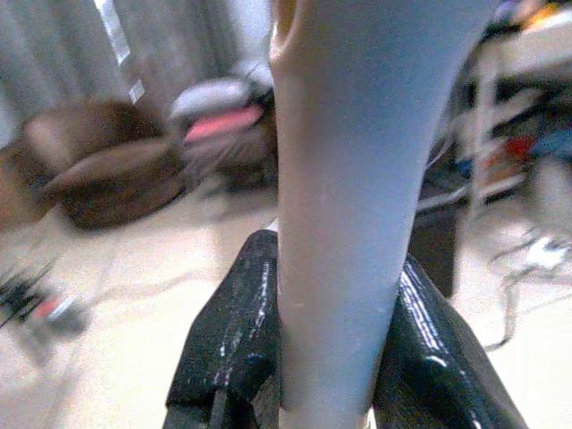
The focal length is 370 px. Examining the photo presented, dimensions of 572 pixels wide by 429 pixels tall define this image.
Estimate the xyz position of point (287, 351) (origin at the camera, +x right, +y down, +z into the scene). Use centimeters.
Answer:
(0.0, 2.5, 6.6)

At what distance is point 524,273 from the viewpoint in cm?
106.7

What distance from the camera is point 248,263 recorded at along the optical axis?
72mm

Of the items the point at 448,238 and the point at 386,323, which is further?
the point at 448,238

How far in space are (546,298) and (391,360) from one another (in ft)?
3.832

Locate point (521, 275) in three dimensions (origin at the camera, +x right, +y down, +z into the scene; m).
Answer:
(0.689, 0.179, 1.064)

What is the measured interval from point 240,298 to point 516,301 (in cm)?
115.0

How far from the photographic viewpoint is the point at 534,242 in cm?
116.2

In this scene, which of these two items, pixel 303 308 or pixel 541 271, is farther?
pixel 541 271

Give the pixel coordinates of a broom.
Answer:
(348, 180)

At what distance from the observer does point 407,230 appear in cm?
5.7

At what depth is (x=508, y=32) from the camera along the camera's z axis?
3.423 feet

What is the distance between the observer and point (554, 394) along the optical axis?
31.70 inches

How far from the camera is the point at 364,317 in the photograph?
0.060 meters

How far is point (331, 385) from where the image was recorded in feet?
0.219

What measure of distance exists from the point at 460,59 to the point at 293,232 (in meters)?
0.035

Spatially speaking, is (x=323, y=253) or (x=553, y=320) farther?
(x=553, y=320)

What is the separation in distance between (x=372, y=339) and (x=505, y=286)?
1.172 meters
